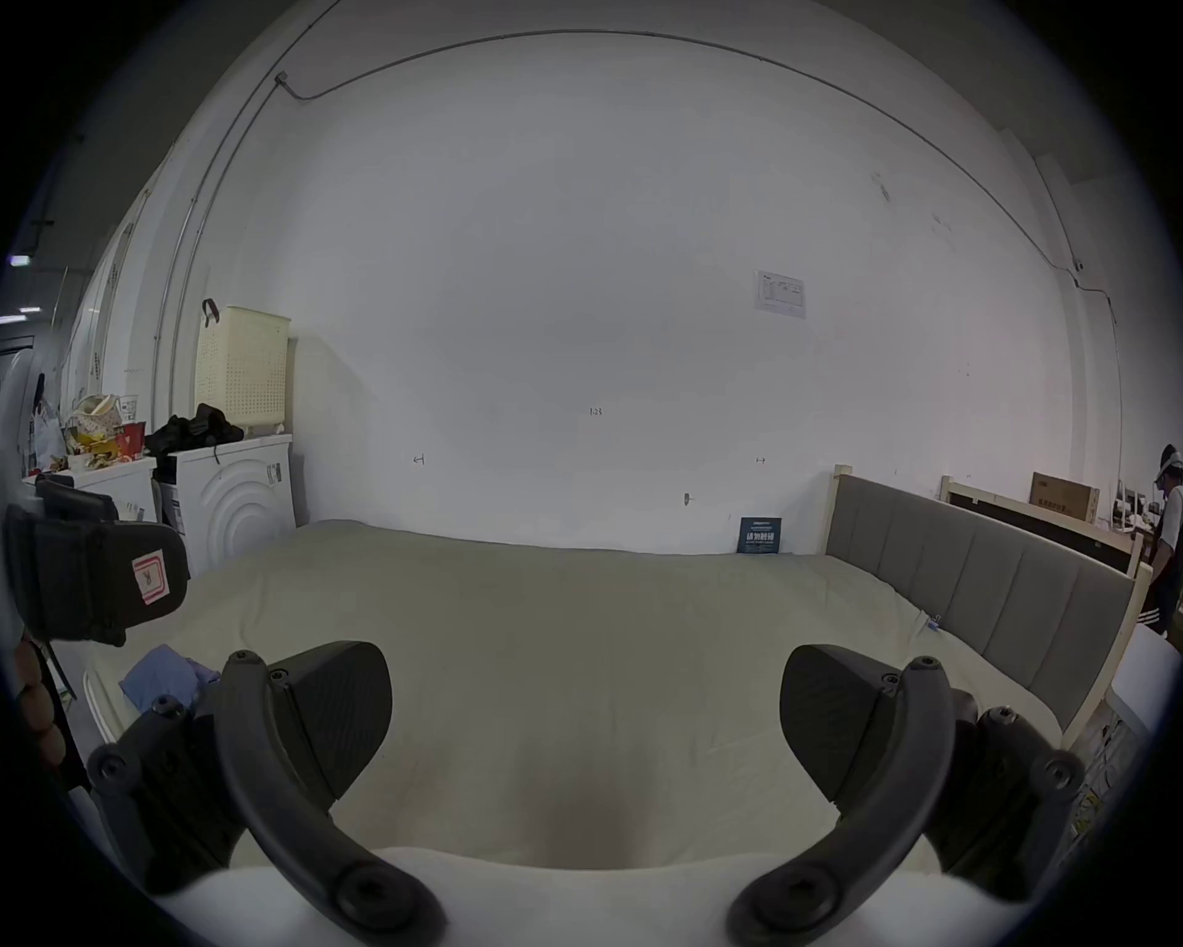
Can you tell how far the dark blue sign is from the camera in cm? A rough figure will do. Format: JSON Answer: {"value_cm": 122}
